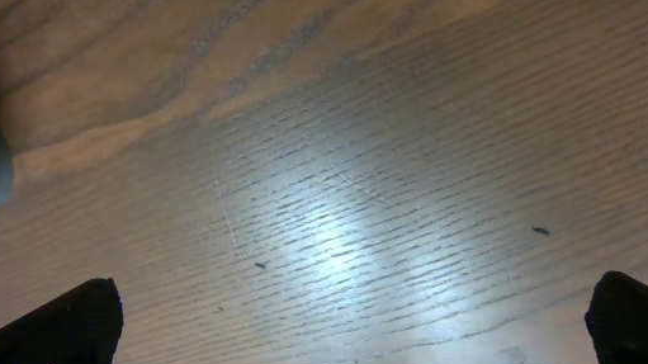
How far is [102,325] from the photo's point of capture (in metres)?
0.09

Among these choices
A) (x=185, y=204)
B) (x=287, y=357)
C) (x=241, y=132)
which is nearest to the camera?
(x=241, y=132)

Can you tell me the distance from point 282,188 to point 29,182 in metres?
0.14

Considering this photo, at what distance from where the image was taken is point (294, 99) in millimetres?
186

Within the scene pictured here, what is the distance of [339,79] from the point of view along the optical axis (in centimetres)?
18.0

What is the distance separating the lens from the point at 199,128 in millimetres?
199

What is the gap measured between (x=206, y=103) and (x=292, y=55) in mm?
47

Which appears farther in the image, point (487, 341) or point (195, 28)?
point (487, 341)

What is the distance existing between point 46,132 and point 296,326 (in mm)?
167

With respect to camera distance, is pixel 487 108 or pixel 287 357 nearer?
pixel 487 108

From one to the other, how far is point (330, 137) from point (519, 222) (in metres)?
0.10

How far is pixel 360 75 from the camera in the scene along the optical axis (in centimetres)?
17.8

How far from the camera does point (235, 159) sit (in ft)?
0.67

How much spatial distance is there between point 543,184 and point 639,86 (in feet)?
0.19

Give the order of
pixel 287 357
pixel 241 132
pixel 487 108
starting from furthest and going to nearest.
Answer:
pixel 287 357 → pixel 241 132 → pixel 487 108

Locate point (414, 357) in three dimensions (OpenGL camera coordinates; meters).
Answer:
(0.053, -0.102, -0.243)

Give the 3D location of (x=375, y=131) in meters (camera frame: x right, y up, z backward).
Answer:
(0.024, 0.023, -0.188)

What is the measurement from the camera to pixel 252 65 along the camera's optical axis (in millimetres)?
182

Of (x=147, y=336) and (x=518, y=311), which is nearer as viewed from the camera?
(x=518, y=311)

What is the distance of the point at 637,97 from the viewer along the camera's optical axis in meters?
0.17

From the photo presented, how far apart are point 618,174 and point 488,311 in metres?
0.10

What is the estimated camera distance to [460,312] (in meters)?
0.23

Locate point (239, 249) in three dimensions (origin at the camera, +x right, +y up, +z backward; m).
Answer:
(-0.045, -0.036, -0.225)
